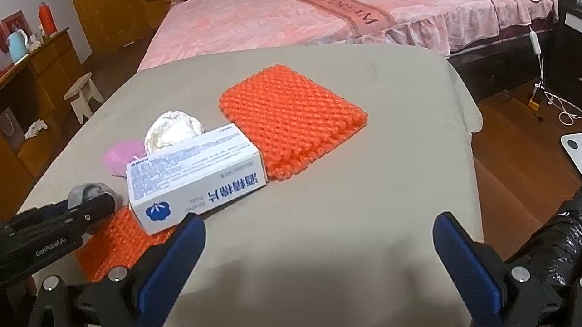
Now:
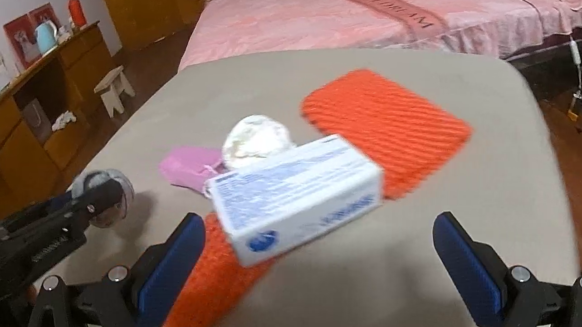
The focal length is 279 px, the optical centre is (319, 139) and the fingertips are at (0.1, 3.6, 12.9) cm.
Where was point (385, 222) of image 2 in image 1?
[270, 199]
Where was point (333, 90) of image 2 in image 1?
[246, 86]
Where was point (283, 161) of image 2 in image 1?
[184, 147]
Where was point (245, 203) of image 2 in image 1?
[147, 180]
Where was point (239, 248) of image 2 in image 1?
[141, 217]
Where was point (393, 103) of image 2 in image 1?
[294, 94]
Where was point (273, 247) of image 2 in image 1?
[170, 218]
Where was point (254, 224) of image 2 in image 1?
[149, 196]
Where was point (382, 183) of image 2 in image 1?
[264, 164]
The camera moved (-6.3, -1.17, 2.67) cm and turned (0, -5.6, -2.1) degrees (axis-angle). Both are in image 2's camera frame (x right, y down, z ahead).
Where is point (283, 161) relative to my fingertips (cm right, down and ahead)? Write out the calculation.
Match in image 1: (184, 147)
Lens distortion: too large to triangulate
Depth by eye ≈ 18.3 cm
Right of the camera = (x - centre x) × depth / focal length = (283 - 319) × 18.3 / 279 = -2.4 cm
Down from the camera = (y - centre y) × depth / focal length = (161 - 139) × 18.3 / 279 = 1.4 cm
Offset = (right, down, depth) - fingertips = (-2.4, 1.4, 18.3) - (0.1, 3.6, 12.9) = (-2.5, -2.2, 5.4) cm
If I closed now, would that point be between the fingertips? no
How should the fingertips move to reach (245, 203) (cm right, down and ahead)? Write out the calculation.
Match in image 1: (147, 180)
Lens distortion: too large to triangulate
Depth by eye ≈ 15.1 cm
Right of the camera ≈ -4.2 cm
Down from the camera ≈ 3.6 cm
Offset = (right, down, depth) - fingertips = (-4.2, 3.6, 15.1) - (0.1, 3.6, 12.9) = (-4.3, 0.0, 2.2) cm
If I closed now, would that point be between the fingertips? no
